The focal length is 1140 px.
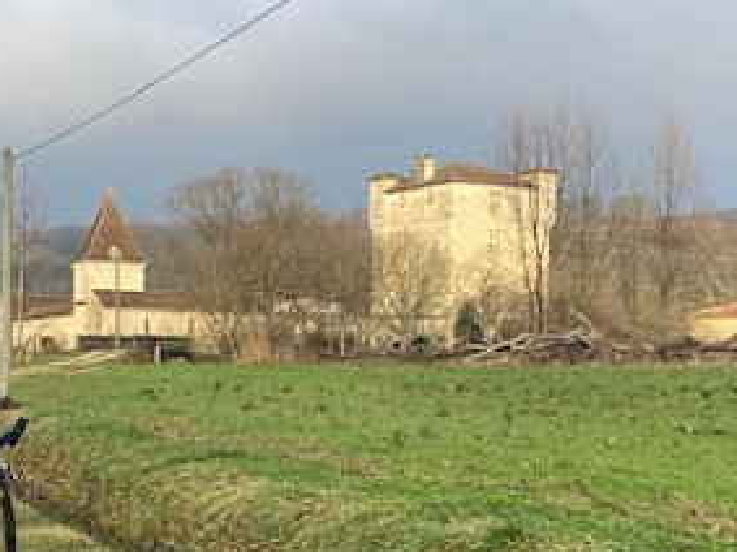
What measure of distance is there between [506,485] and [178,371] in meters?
33.7

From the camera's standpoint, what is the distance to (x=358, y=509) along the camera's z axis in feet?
32.4

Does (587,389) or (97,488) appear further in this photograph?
(587,389)

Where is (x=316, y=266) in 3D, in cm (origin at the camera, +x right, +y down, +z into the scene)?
(-299, -46, 6469)

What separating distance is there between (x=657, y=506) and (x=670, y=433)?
7.76 metres

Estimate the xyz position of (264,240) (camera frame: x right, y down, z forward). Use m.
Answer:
(-5.86, -1.92, 64.08)

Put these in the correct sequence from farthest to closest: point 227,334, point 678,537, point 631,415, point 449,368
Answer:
point 227,334, point 449,368, point 631,415, point 678,537

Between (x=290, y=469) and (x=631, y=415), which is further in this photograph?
(x=631, y=415)

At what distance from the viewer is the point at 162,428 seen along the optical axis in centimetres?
1981

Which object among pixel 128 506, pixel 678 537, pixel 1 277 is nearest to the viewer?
pixel 678 537

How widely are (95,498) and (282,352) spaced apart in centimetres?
4545

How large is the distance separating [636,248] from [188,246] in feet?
88.9

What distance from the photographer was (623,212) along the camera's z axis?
73318 millimetres

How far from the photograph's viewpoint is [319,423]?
20.7m

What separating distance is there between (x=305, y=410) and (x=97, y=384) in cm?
1329

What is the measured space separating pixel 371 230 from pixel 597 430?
189 feet

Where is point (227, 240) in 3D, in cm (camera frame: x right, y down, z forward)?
(-805, -199, 6527)

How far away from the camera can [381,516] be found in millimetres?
9511

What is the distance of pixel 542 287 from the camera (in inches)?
2762

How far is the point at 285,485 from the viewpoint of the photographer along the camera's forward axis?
11320 mm

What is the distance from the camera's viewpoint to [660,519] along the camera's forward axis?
10221 millimetres

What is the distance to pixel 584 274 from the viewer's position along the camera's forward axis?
7129 cm

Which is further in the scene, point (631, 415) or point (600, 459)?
point (631, 415)
